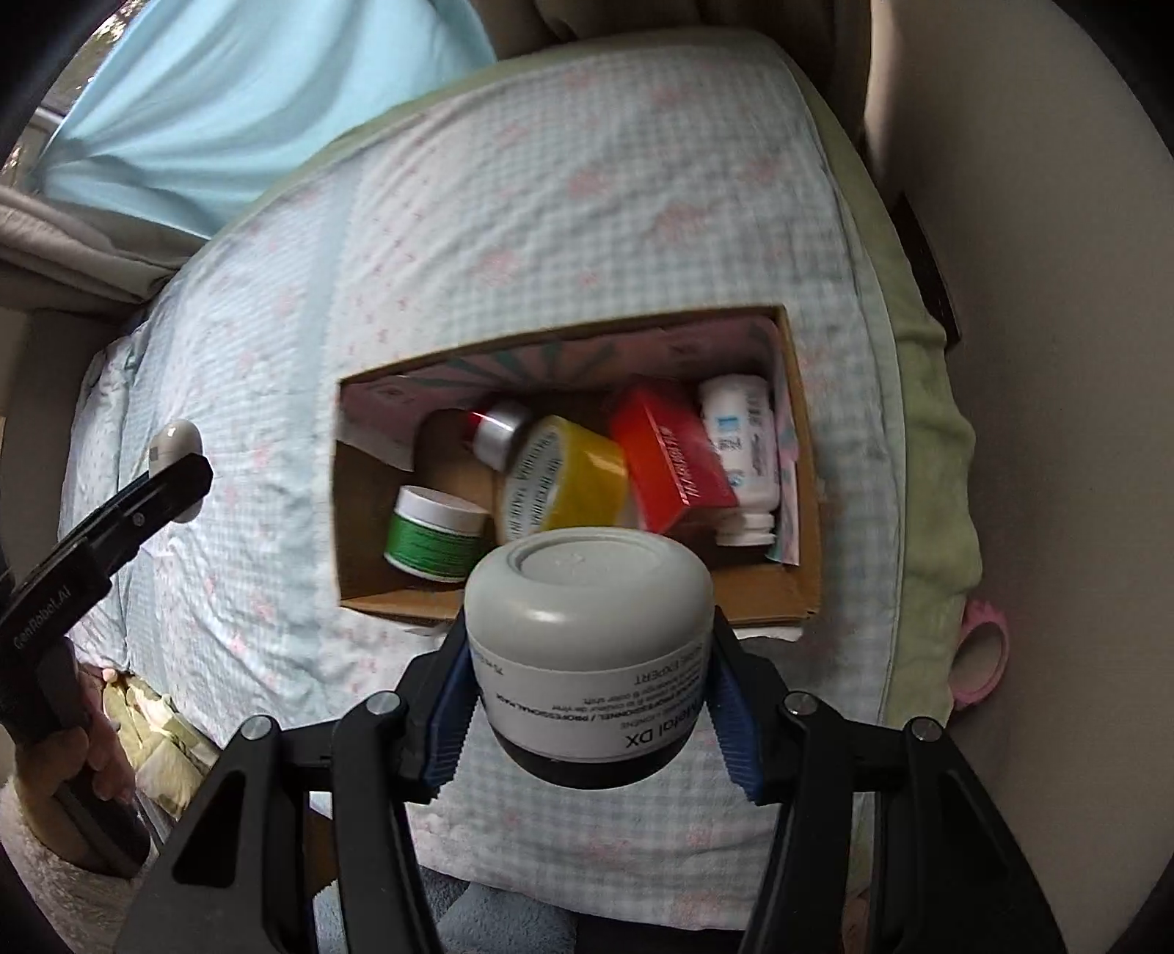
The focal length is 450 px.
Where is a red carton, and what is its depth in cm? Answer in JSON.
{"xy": [676, 462], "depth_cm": 25.1}
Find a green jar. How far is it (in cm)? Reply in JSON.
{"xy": [434, 536], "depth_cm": 30.6}
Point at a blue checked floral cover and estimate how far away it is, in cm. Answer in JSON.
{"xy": [514, 242], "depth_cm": 37.6}
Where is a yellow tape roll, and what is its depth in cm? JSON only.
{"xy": [573, 477], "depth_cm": 25.7}
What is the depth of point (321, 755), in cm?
6.2
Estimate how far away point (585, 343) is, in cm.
25.7
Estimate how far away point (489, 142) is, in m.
0.40
